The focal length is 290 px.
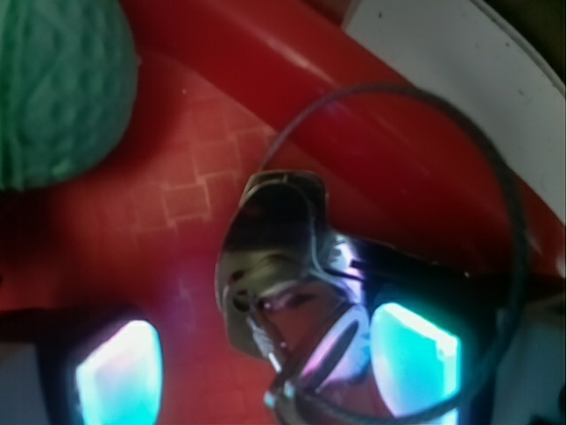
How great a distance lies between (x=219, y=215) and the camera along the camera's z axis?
8.2 cm

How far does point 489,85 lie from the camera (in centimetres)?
7.1

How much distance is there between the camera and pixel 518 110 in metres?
0.071

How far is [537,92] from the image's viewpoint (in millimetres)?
70
